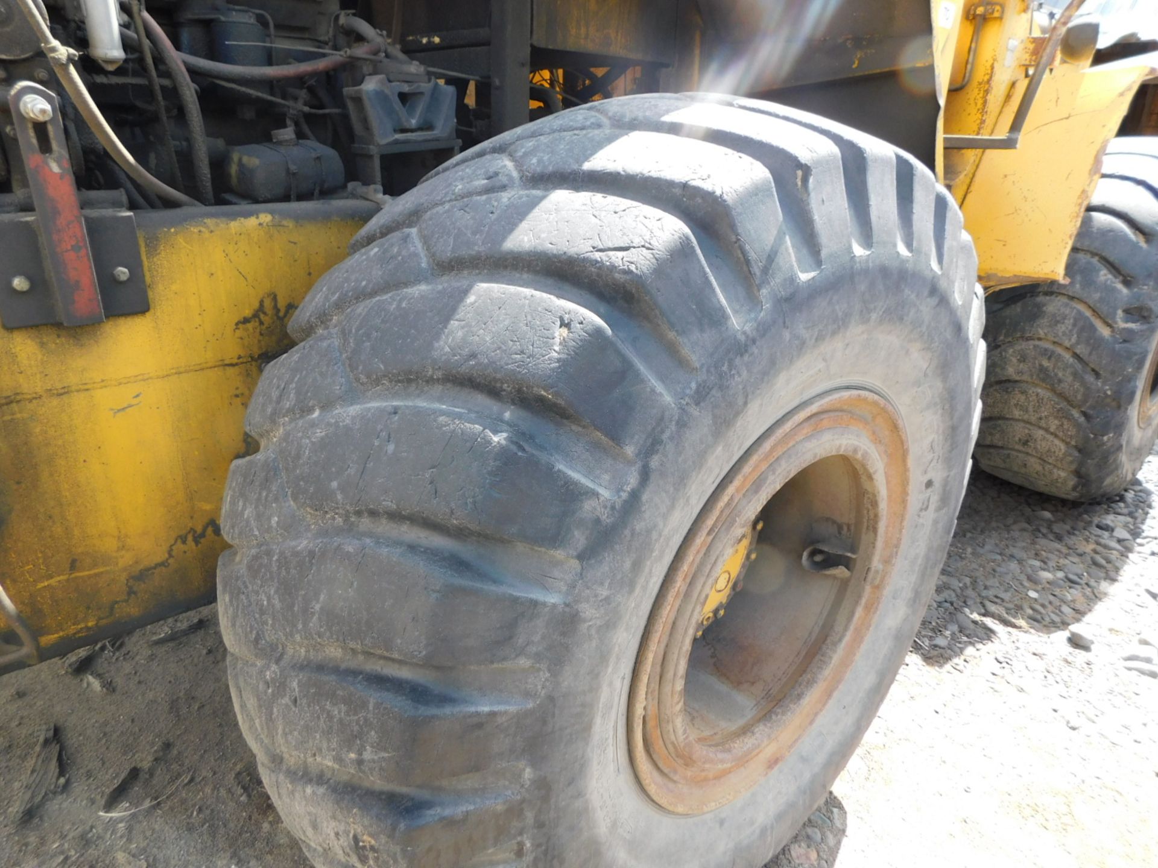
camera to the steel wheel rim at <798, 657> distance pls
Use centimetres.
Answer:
173.5 centimetres
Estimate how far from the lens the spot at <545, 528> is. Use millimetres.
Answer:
1146 millimetres
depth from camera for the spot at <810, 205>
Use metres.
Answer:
1.323 metres
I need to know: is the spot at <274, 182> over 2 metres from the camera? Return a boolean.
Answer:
False
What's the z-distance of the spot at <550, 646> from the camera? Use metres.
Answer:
1.177 metres
